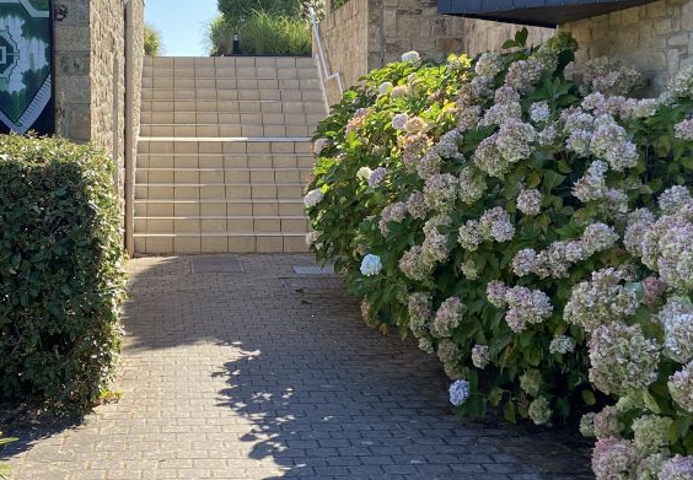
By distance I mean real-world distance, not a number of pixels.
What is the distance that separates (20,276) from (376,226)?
2330 mm

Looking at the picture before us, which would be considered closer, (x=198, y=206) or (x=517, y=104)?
(x=517, y=104)

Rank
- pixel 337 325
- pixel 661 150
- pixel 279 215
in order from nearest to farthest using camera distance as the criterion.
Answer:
pixel 661 150 → pixel 337 325 → pixel 279 215

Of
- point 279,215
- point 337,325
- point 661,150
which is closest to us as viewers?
point 661,150

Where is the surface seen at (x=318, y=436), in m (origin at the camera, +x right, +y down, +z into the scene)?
(-0.15, 1.01, 5.36)

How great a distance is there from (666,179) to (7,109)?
14.3ft

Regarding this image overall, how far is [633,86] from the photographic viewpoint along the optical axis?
19.9 ft

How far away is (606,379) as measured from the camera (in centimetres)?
402

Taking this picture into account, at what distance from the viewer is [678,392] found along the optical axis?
138 inches

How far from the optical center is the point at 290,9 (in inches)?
975

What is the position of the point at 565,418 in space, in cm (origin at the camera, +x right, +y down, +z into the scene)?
(112, 92, 552)

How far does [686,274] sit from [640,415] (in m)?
0.63

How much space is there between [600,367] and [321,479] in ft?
4.76

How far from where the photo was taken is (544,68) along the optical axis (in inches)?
242

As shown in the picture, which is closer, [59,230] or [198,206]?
[59,230]

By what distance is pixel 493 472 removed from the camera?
16.2 feet

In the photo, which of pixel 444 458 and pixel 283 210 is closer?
pixel 444 458

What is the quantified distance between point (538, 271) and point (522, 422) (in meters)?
1.14

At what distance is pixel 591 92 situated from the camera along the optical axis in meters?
5.88

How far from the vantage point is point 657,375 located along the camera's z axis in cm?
387

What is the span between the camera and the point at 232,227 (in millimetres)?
11408

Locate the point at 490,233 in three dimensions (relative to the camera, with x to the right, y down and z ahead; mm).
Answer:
(704, -34, 5181)

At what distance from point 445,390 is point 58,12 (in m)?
3.67
